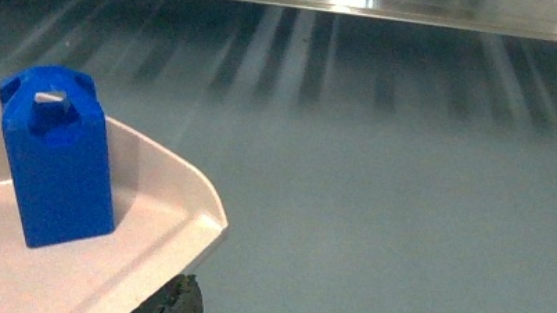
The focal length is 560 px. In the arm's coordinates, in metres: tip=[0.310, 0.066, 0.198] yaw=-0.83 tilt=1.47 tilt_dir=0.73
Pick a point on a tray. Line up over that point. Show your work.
Tray: pixel (2, 312)
Going straight down, the gripper lands: below the image
Error right in the image ≈ -0.163 m
Error up in the image ≈ 0.105 m
Image right, in the arm's axes = (cos(yaw), sin(yaw)) = (cos(-0.83), sin(-0.83)) = (0.675, -0.738)
Image up, in the arm's axes = (-sin(yaw), cos(yaw)) = (0.738, 0.675)
Move = error right × image right + error up × image up = -0.163 × (0.675, -0.738) + 0.105 × (0.738, 0.675) = (-0.033, 0.191) m
New position = tip + move = (0.310, 0.066) + (-0.033, 0.191) = (0.277, 0.257) m
Distance to move = √((-0.033)² + 0.191²) = 0.194 m
Lined up before moving (within 0.02 m)? 0.194 ≥ 0.02, so no
